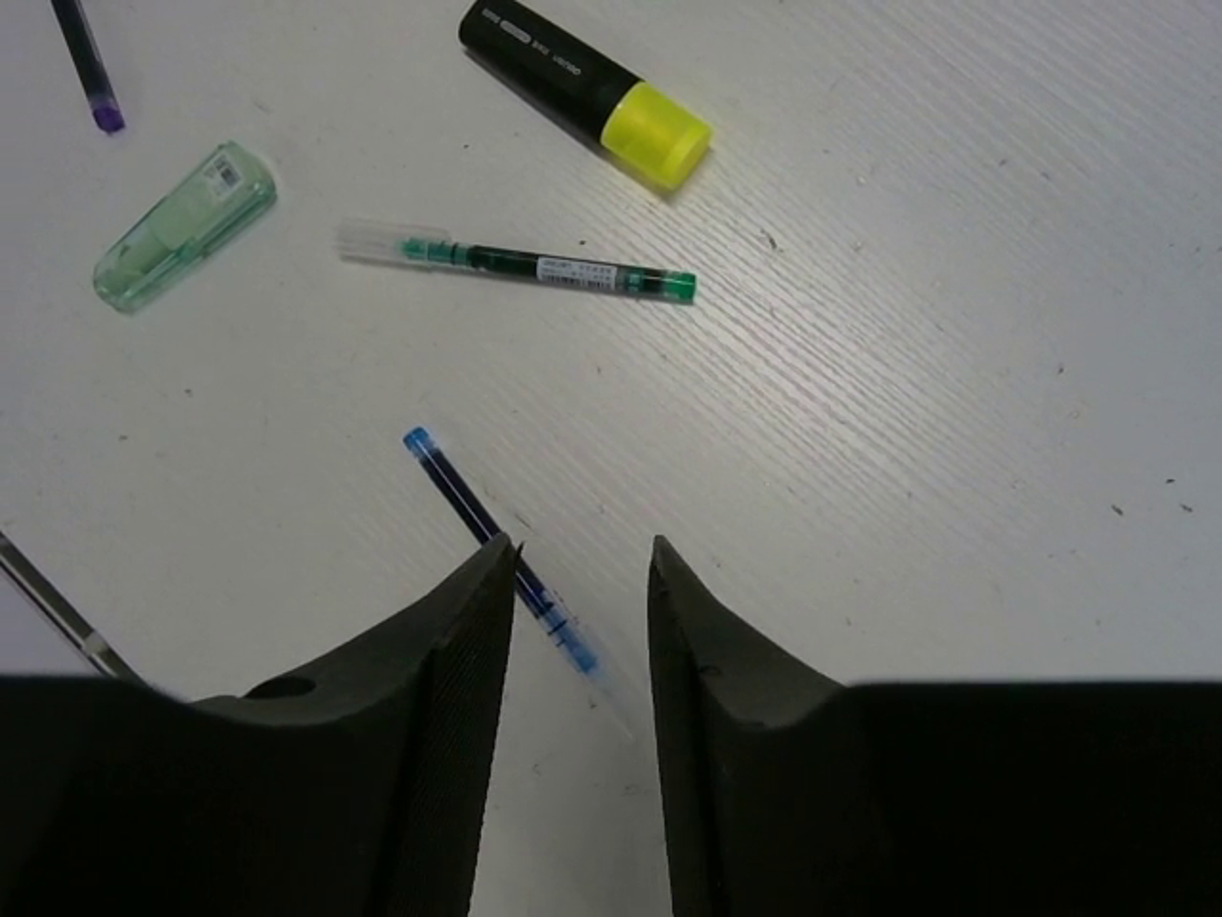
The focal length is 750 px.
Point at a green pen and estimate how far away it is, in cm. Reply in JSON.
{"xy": [384, 243], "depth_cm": 29.4}
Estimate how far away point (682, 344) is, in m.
0.28
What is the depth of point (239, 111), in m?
0.30
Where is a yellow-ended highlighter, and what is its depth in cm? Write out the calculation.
Pixel: (604, 104)
Endpoints: (562, 119), (604, 55)
Size in the image = sqrt((604 - 562)^2 + (119 - 55)^2) = 77 px
Real size: about 2.7 cm
Distance from the camera = focal length * real size / size in the image = 750 * 2.7 / 77 = 26.3 cm
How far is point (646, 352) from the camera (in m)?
0.28
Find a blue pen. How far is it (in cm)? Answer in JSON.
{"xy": [579, 648], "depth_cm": 27.8}
